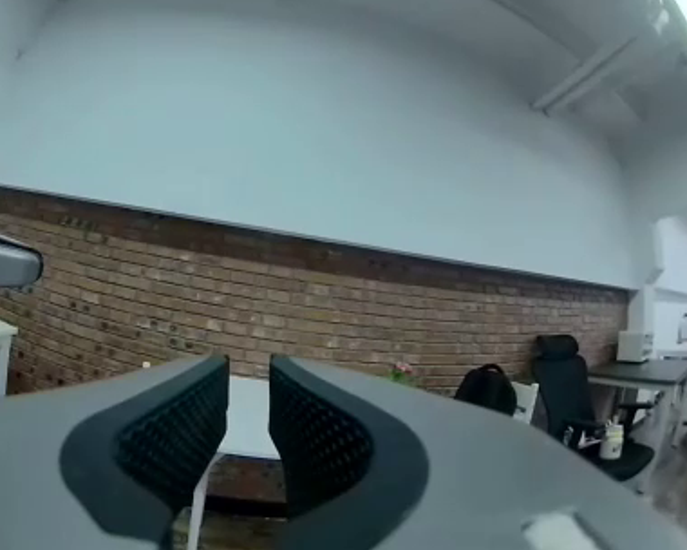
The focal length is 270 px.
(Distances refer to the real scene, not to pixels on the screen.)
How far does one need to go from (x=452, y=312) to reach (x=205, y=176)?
1.470 meters

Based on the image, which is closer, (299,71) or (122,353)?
(122,353)

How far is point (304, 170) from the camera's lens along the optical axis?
119.3 cm

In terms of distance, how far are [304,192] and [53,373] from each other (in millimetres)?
1540

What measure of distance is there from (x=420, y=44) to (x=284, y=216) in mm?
1619

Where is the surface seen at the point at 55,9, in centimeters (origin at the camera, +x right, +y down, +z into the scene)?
(-189.3, -186.9, 62.8)

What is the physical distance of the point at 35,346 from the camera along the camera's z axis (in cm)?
80.2

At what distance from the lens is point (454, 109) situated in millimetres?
1573

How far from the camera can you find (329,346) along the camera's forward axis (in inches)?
52.29

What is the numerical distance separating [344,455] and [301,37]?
1866mm

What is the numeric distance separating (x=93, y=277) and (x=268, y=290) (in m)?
0.869

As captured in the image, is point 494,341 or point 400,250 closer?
point 400,250

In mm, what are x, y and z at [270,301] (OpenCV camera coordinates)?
(-331, 127, 1244)

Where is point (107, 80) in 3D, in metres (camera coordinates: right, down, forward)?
(-1.191, -1.024, 0.846)

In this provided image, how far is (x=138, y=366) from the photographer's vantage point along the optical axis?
1007mm

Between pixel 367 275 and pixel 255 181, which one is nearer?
pixel 255 181

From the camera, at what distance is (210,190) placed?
1038mm

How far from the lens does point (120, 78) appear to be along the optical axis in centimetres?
87.3

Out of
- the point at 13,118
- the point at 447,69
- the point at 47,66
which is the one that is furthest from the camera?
the point at 447,69

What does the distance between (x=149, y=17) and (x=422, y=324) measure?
2.443 meters

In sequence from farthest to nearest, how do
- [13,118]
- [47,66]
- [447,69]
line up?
[447,69] → [47,66] → [13,118]

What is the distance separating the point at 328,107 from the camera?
4.149ft

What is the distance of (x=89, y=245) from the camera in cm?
94.0
